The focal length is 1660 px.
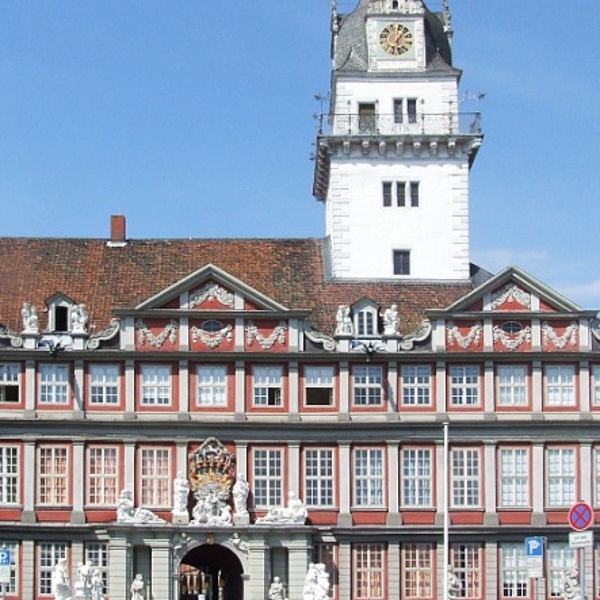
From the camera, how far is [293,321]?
211ft

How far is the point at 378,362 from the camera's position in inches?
2541

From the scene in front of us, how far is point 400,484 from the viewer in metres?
63.9

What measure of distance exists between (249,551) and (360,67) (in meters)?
21.1

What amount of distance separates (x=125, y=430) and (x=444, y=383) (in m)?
12.4

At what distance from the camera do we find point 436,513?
6377 cm

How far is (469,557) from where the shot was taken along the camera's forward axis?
63636 mm

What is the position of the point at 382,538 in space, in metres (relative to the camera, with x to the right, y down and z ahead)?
(3.13, 9.03, 63.41)

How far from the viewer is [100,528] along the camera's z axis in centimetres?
6230

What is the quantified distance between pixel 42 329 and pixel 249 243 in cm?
1038

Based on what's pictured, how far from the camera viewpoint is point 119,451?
209 feet

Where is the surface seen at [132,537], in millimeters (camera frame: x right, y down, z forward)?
(-6209, 8753, 61582)

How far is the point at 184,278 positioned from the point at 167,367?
3.52 m

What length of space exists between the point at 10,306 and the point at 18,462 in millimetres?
6605

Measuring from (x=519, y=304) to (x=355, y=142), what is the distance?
1002 centimetres

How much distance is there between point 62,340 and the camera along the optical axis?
64.1 m

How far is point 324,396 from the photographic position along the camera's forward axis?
212ft

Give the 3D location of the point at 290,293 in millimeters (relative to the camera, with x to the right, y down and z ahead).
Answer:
(-388, -278, 67922)
